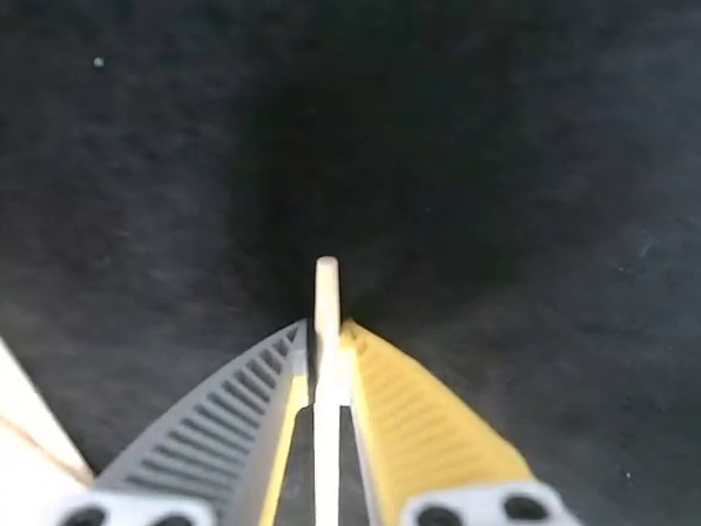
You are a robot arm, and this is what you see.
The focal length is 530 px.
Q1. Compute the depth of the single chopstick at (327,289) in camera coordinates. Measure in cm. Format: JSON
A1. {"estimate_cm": 12.2}

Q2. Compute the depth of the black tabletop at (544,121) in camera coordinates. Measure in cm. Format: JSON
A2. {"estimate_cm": 10.5}

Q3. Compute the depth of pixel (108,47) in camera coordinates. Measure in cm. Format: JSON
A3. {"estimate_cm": 9.9}

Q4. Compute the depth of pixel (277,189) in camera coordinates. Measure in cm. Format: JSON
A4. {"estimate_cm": 11.2}

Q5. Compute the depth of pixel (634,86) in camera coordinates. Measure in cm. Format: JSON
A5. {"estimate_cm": 10.3}

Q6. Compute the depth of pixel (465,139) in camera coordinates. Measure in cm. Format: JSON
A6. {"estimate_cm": 10.7}

